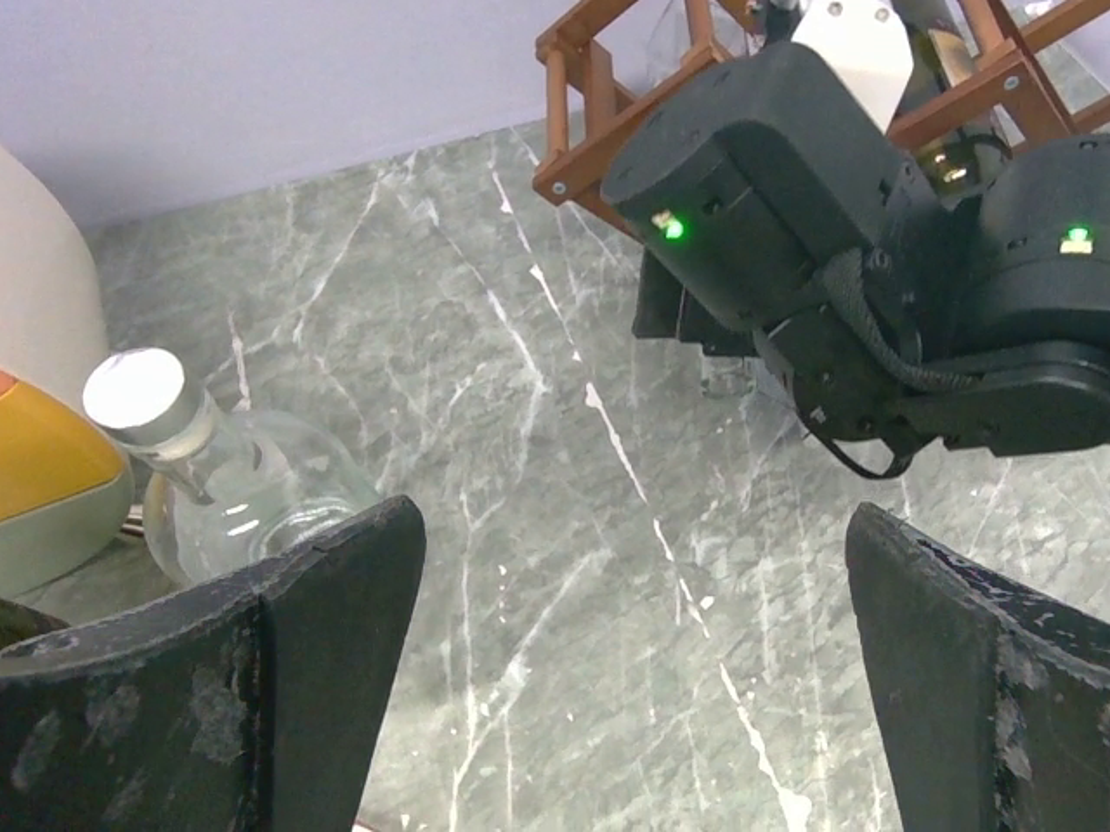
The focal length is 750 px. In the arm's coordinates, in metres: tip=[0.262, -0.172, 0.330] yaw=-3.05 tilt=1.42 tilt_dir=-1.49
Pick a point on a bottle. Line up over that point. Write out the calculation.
Bottle: at (259, 481)
Where the gripper would land: (605, 736)
Offset right in the picture: about -0.156 m
Offset up in the picture: about 0.079 m
Picture right, in the arm's axes = (cos(yaw), sin(yaw)) = (cos(-3.05), sin(-3.05)) = (-0.996, -0.091)
Picture up, in the arm's axes = (-sin(yaw), cos(yaw)) = (0.091, -0.996)
Move = offset right * picture right + offset up * picture up = -0.156 * (-0.996, -0.091) + 0.079 * (0.091, -0.996) = (0.163, -0.064) m
Goal = tip + move = (0.262, -0.172) + (0.163, -0.064) = (0.425, -0.236) m
Length of the move = sqrt(0.163^2 + (-0.064)^2) = 0.175 m
Already lined up (within 0.02 m)? 0.175 >= 0.02, so no
